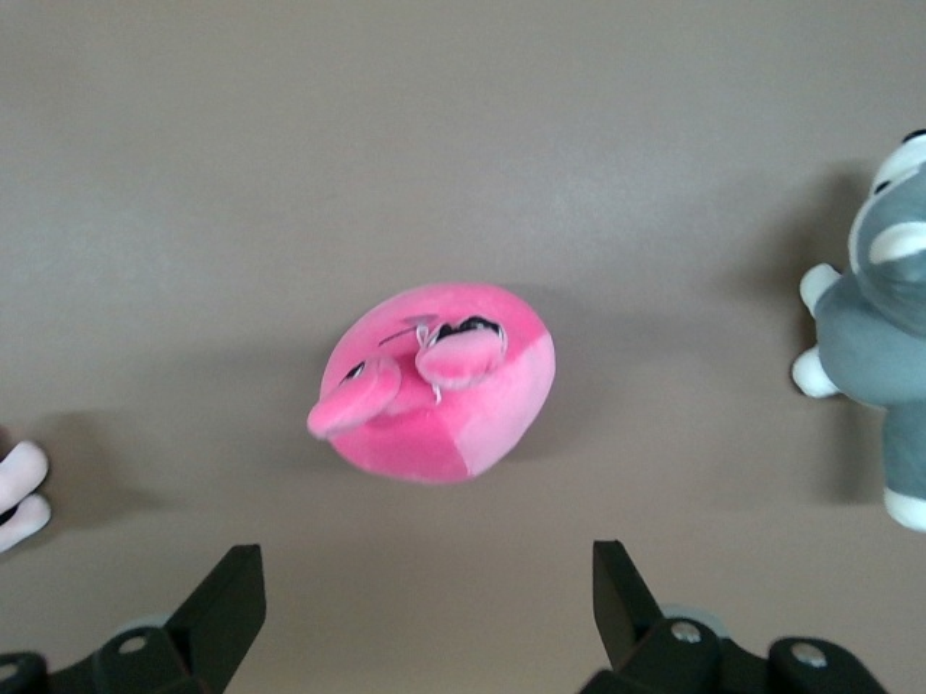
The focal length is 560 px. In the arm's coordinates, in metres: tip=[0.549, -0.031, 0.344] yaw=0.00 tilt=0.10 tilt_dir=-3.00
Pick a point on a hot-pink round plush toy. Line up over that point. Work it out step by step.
Hot-pink round plush toy: pixel (434, 382)
Where the gripper would land: (476, 402)
Gap right in the picture: about -0.021 m
Gap up in the picture: about 0.019 m
Picture right, in the arm's axes = (cos(yaw), sin(yaw)) = (cos(0.00), sin(0.00)) = (1.000, 0.000)
Picture up, in the arm's axes = (-sin(yaw), cos(yaw)) = (0.000, 1.000)
Move = gap right * picture right + gap up * picture up = -0.021 * (1.000, 0.000) + 0.019 * (0.000, 1.000) = (-0.021, 0.019) m
New position = tip + move = (0.549, -0.031) + (-0.021, 0.019) = (0.528, -0.012) m
Distance to move = sqrt((-0.021)^2 + 0.019^2) = 0.028 m
Lined up already (within 0.02 m)? 0.028 >= 0.02, so no
